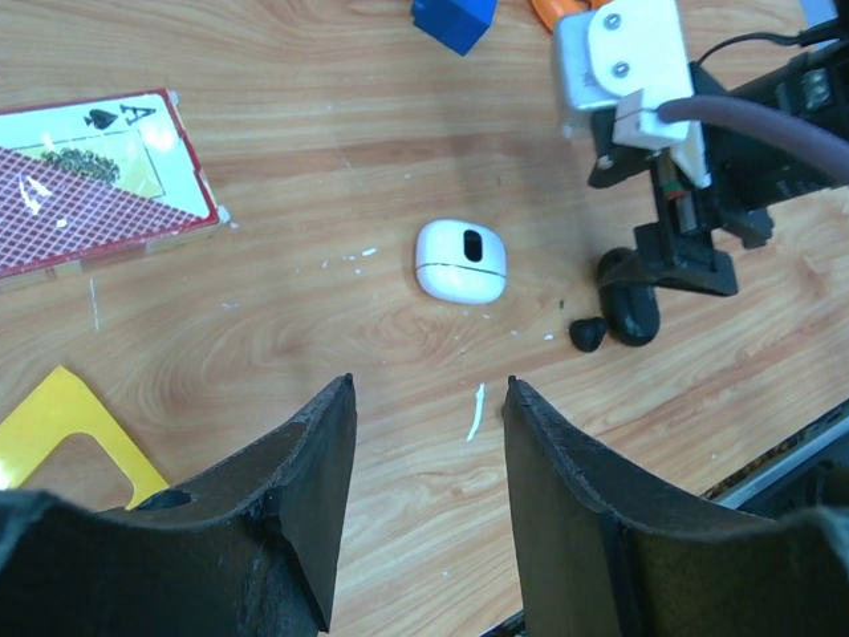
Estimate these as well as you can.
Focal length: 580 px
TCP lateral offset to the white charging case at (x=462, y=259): right 1.5 centimetres
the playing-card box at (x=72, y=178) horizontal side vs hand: left
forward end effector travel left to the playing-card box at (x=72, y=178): 10.9 centimetres
